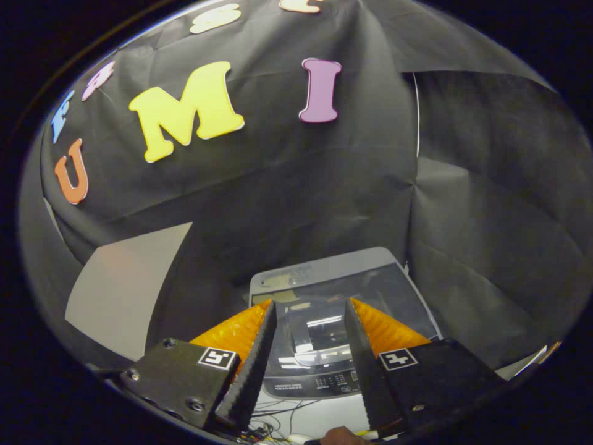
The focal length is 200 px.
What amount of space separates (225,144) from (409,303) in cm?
71.5

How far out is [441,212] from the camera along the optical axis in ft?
1.851

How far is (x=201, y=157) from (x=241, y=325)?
638mm

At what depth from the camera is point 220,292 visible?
391mm

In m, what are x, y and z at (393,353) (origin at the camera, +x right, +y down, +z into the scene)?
(0.041, 0.067, 0.061)

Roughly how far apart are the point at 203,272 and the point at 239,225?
0.489 metres

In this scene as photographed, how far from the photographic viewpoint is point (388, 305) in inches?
13.97

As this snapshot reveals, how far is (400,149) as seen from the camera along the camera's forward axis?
59.2 cm

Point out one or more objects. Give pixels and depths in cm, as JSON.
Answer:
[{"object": "washing machine", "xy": [322, 290], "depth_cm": 40.6}]

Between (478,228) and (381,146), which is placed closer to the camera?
(478,228)

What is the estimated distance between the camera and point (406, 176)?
2.102 feet

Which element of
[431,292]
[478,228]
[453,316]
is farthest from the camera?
[431,292]

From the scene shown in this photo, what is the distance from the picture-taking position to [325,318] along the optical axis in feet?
1.218

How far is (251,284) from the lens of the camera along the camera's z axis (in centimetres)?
44.5

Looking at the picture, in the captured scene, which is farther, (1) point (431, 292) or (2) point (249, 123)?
(1) point (431, 292)

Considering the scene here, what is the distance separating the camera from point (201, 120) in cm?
48.7

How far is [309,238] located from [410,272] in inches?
21.21

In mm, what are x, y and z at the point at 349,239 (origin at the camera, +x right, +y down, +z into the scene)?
(269, 100, 990)
